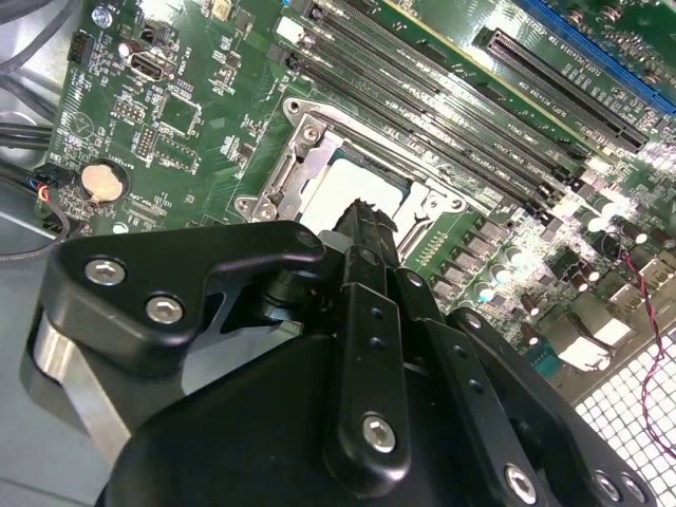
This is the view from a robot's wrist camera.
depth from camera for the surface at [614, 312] 22 cm or so.
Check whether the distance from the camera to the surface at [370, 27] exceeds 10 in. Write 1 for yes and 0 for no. 0
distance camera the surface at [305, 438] I'd say 6 cm.
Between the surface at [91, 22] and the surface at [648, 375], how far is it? I get 30 cm.
